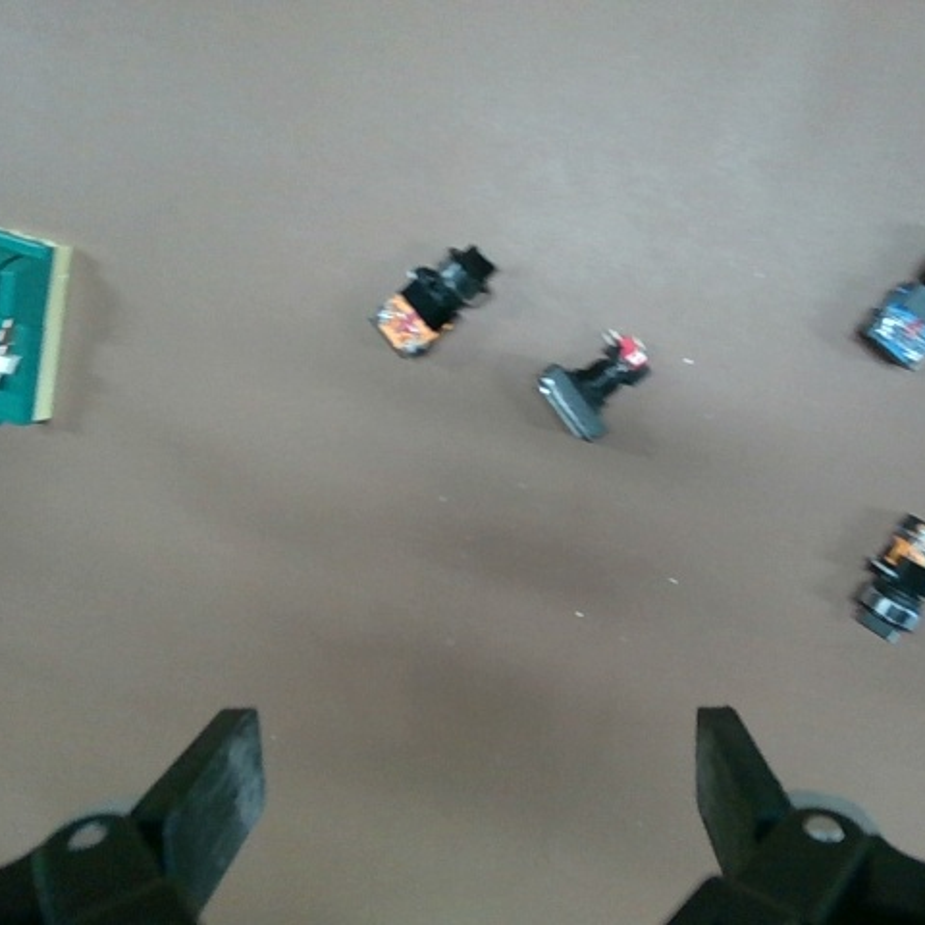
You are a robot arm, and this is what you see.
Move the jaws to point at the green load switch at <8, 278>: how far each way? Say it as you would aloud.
left: thirty centimetres, up: fourteen centimetres

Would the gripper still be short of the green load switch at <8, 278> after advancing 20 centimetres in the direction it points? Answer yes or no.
yes

